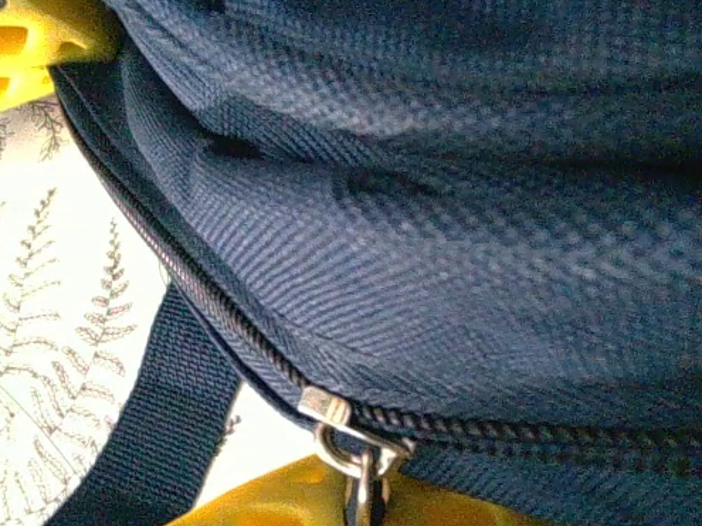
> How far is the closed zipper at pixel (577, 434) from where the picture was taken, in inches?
Approximately 2.8in.
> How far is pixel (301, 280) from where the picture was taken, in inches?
Approximately 2.9in.
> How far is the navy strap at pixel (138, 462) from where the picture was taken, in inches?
Approximately 4.4in.
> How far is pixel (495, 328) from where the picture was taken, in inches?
Approximately 2.6in.
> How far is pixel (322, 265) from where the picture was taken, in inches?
Approximately 2.8in.
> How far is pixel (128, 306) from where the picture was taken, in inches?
Approximately 5.2in.
